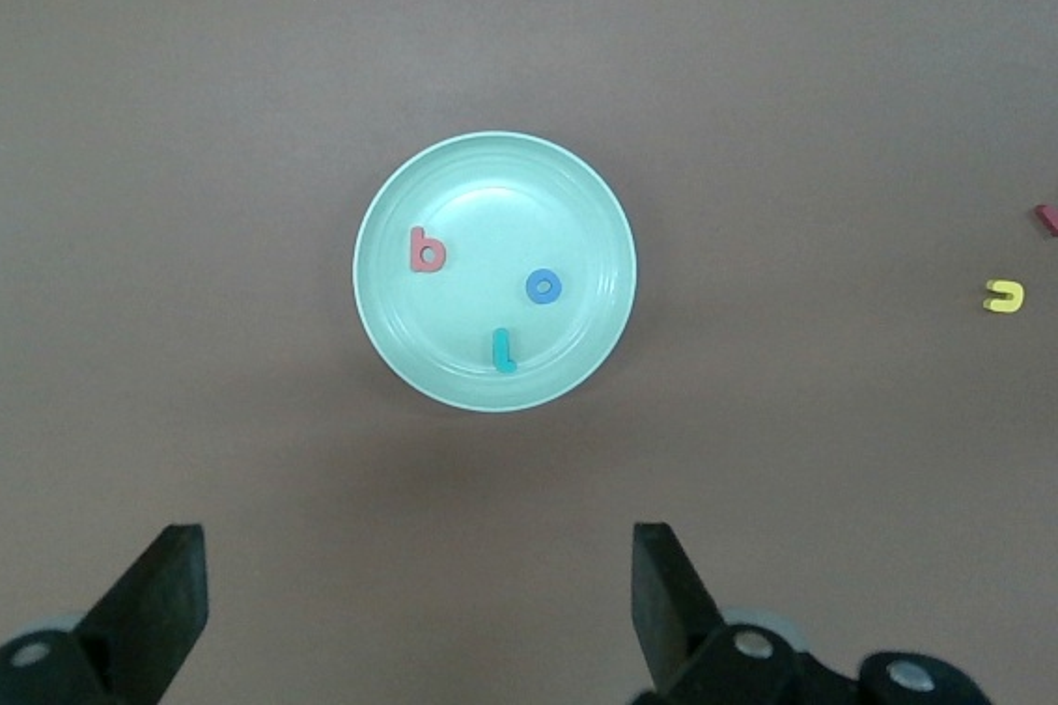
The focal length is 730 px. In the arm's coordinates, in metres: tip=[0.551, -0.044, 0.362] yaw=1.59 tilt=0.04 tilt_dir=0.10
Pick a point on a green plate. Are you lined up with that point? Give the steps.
Green plate: pixel (480, 193)
Spot straight below the gripper: (451, 288)
Error right in the picture ≈ 0.021 m
Error up in the picture ≈ 0.069 m
Picture right, in the arm's axes = (cos(yaw), sin(yaw)) = (cos(1.59), sin(1.59)) = (-0.019, 1.000)
Picture up, in the arm's axes = (-sin(yaw), cos(yaw)) = (-1.000, -0.019)
Move = error right × picture right + error up × picture up = 0.021 × (-0.019, 1.000) + 0.069 × (-1.000, -0.019) = (-0.069, 0.020) m
Target = tip + move = (0.551, -0.044) + (-0.069, 0.020) = (0.482, -0.024) m
Distance to move = √((-0.069)² + 0.020²) = 0.072 m
Lined up (within 0.02 m)? 0.072 ≥ 0.02, so no
